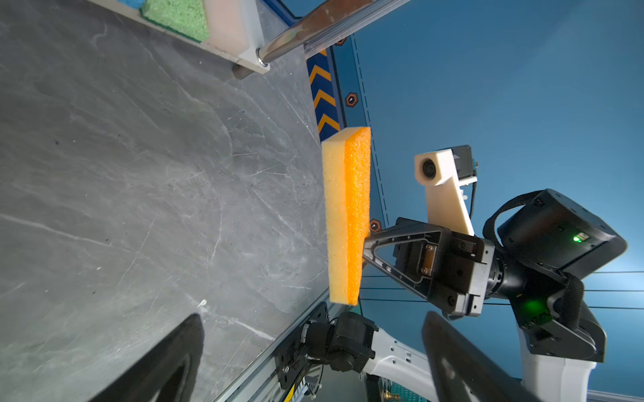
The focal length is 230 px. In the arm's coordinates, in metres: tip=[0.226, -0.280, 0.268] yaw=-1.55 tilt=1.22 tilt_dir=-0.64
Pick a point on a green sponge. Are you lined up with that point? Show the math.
Green sponge: at (179, 15)
Going straight down, the gripper lands at: (78, 308)
Gap right in the image ≈ -0.019 m, after correcting for the viewing angle (in raw pixels, the point is right of the landing spot)
Gap up in the image ≈ 0.289 m
Image right, in the arm's axes = (cos(yaw), sin(yaw)) = (cos(-1.55), sin(-1.55)) = (0.021, -1.000)
Image up, in the arm's axes = (-sin(yaw), cos(yaw)) = (1.000, 0.021)
Move = gap right × image right + gap up × image up = -0.019 × (0.021, -1.000) + 0.289 × (1.000, 0.021) = (0.289, 0.025) m
Target = tip + move = (0.226, -0.280) + (0.289, 0.025) = (0.515, -0.255) m
Distance to move = √(0.289² + 0.025²) = 0.290 m
Lined up (within 0.02 m)? 0.290 ≥ 0.02, so no
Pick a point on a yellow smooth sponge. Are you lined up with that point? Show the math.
Yellow smooth sponge: at (347, 145)
Going straight down, the gripper lands at: (78, 308)
Gap right in the image ≈ 0.014 m
Gap up in the image ≈ 0.085 m
Image right, in the arm's axes = (cos(yaw), sin(yaw)) = (cos(-1.55), sin(-1.55)) = (0.021, -1.000)
Image up, in the arm's axes = (-sin(yaw), cos(yaw)) = (1.000, 0.021)
Move = gap right × image right + gap up × image up = 0.014 × (0.021, -1.000) + 0.085 × (1.000, 0.021) = (0.085, -0.012) m
Target = tip + move = (0.226, -0.280) + (0.085, -0.012) = (0.311, -0.292) m
Distance to move = √(0.085² + (-0.012)²) = 0.086 m
Lined up (within 0.02 m)? 0.086 ≥ 0.02, so no
